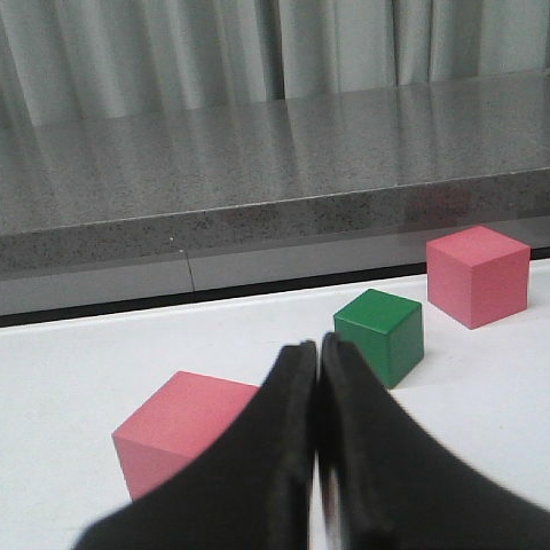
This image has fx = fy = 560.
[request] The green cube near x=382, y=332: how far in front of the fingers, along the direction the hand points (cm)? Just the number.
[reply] 25.0
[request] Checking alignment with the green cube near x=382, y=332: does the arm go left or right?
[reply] right
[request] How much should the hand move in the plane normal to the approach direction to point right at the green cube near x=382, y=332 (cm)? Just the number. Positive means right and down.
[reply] [4.9, 11.9]
